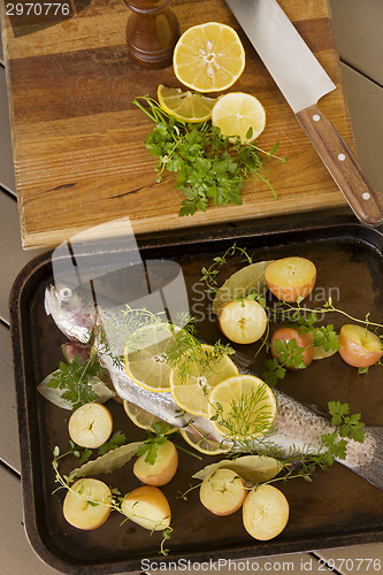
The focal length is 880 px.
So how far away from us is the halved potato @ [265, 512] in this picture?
72 centimeters
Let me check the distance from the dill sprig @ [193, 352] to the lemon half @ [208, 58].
25 centimeters
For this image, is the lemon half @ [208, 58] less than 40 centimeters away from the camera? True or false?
false
